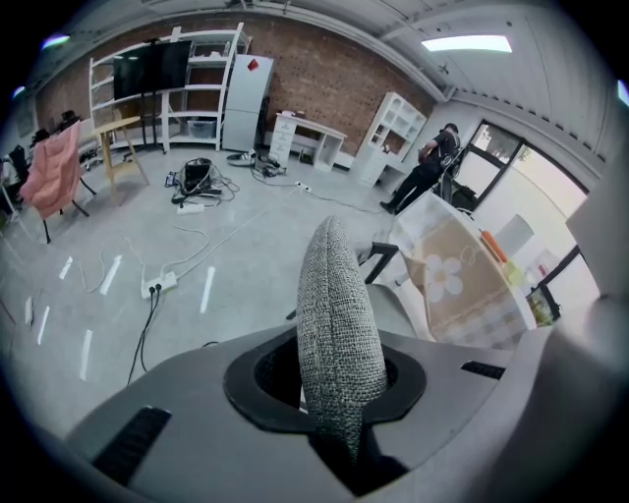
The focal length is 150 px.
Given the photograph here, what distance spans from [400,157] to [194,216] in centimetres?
397.7

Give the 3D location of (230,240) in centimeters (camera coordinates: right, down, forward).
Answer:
(-63.5, -7.8, 97.4)

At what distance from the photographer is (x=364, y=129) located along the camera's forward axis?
2.51 metres

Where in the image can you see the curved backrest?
(334, 315)

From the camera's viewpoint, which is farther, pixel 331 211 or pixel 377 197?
pixel 377 197

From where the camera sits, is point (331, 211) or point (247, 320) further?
point (331, 211)

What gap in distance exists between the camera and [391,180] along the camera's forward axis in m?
3.11

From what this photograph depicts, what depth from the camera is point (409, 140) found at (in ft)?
8.56

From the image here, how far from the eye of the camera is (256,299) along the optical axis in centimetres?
78.5

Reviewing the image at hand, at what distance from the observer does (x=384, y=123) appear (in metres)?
2.27

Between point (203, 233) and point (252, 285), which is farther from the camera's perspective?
point (203, 233)

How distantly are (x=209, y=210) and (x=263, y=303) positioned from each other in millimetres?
934

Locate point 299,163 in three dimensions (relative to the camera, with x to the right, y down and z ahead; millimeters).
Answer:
(-360, -1569, 2434)

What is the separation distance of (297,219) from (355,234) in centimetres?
61.8

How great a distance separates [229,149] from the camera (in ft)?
6.51

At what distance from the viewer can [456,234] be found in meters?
0.43

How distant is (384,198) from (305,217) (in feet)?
6.85

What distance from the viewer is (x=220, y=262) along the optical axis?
0.85 metres
